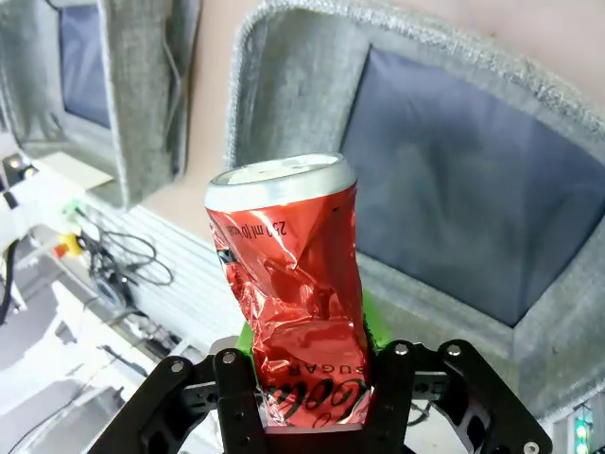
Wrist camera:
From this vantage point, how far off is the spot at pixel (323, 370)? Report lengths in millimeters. Close to 104 mm.
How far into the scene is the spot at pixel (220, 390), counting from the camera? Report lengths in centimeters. Approximately 9.1 cm.
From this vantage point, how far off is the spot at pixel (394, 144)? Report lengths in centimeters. Close to 23.7 cm.
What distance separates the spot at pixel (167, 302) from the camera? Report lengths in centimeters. Its depth is about 80.2 cm.
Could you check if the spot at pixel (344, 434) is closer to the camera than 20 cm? Yep
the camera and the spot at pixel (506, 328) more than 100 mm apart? Yep
